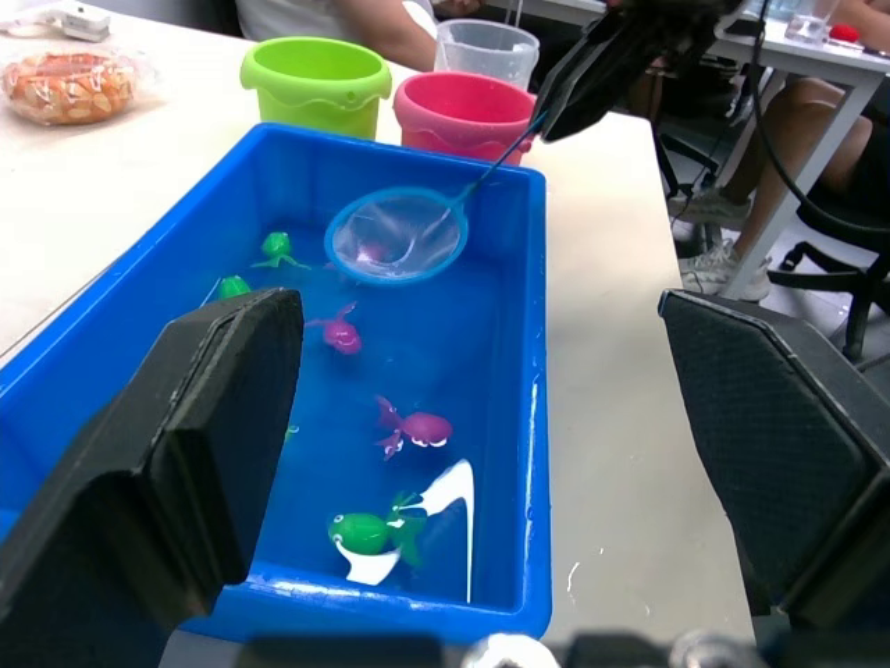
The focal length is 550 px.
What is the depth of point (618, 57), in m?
0.26
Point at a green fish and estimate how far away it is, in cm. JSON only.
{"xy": [276, 247], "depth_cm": 33.4}
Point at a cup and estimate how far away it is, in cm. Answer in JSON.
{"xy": [313, 82], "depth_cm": 37.1}
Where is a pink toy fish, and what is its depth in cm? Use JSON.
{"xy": [427, 430], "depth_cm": 24.4}
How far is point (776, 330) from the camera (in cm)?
7.0
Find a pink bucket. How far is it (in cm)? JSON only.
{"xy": [480, 100], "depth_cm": 41.4}
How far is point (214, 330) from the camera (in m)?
0.07
